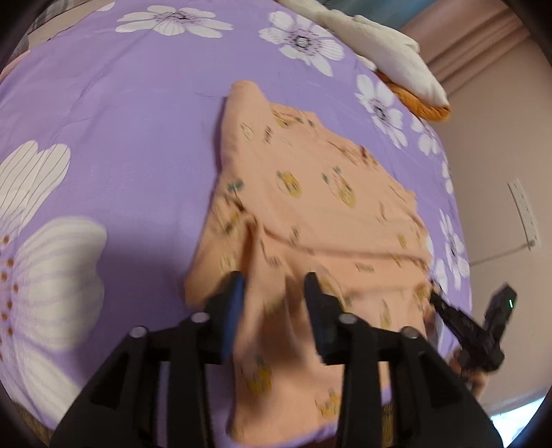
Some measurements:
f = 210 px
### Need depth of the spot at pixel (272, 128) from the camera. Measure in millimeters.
176 millimeters

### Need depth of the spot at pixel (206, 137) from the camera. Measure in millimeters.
161 millimeters

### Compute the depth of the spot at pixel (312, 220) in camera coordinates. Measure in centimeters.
16.5 centimeters

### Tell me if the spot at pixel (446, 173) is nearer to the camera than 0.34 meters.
no

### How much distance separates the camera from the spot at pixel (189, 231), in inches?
5.0 inches

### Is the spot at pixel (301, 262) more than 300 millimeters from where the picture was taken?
no

